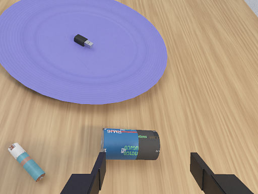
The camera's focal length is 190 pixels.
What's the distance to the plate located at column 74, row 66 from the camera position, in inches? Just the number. 10.6
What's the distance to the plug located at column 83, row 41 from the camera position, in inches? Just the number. 11.4
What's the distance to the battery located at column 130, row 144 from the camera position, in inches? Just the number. 7.5
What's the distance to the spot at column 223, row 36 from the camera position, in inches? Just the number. 17.3
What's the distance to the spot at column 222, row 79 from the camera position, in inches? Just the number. 13.5
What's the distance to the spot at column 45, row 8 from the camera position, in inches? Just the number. 12.6
